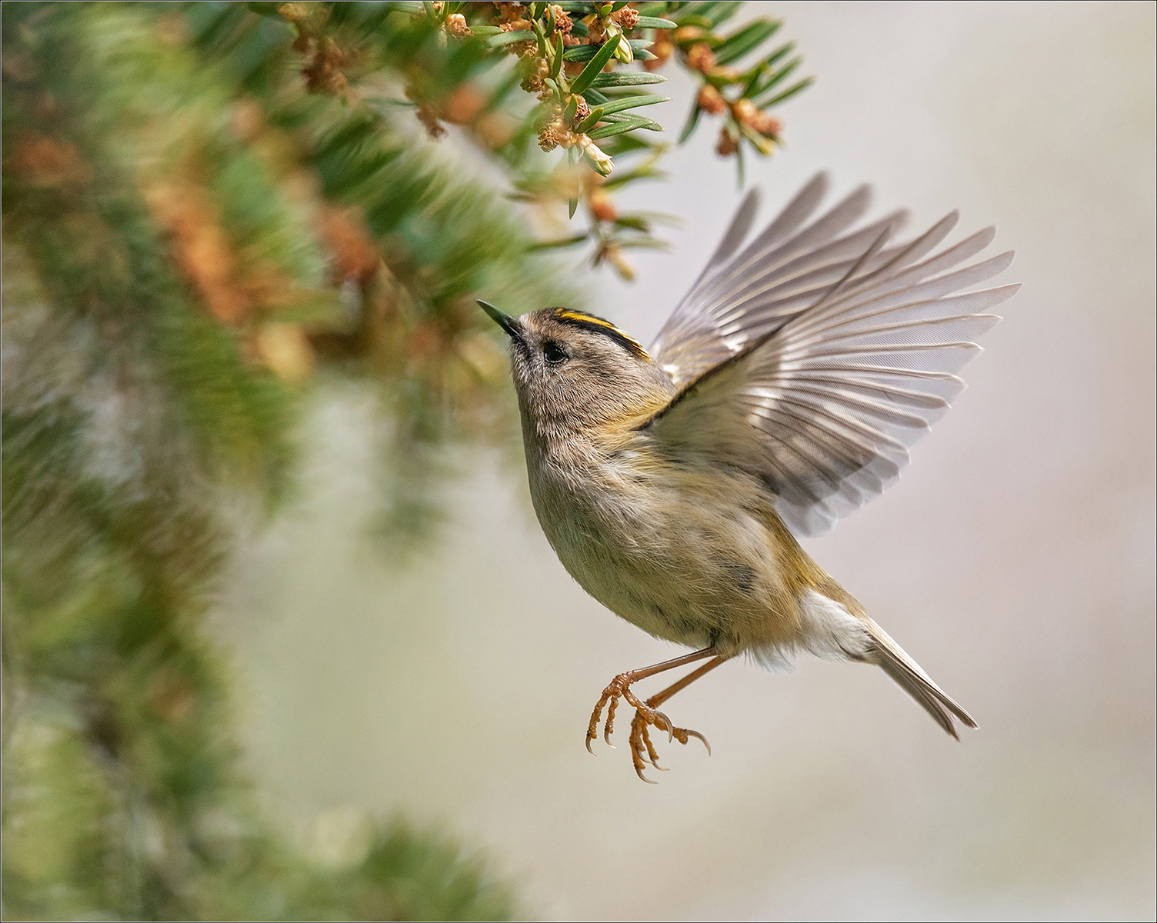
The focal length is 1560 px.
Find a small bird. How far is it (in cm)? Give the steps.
Position in the image: (748, 438)
Endpoints: (590, 743), (905, 215)
Span in the image = sqrt((905 - 590)^2 + (743 - 215)^2) = 615 px
Actual span ≈ 8.3 cm
Distance from the camera = focal length * actual span / span in the image = 1560 * 8.3 / 615 = 21.1 cm
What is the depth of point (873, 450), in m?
0.205
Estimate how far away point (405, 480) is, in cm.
21.8
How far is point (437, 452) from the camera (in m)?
0.216
